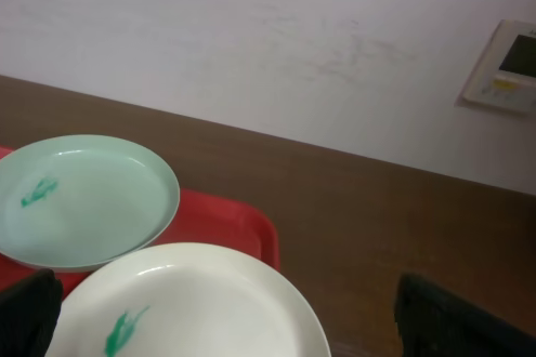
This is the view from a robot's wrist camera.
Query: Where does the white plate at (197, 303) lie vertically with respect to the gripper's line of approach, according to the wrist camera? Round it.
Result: About 0.15m down.
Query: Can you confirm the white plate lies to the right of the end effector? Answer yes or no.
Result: no
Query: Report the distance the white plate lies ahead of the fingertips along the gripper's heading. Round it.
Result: About 0.14m, forward only.
